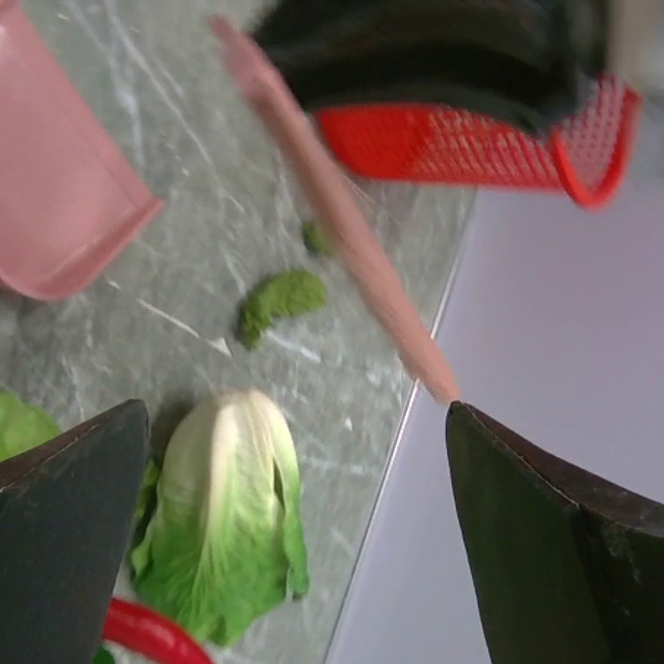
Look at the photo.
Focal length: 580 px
Which direction, left or right, do you sweep the dustpan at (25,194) to get it closer to the gripper, as the camera sees it?
right
When the dustpan is pulled away from the red chili at (138,629), which side of the dustpan goes last, right or left?
right
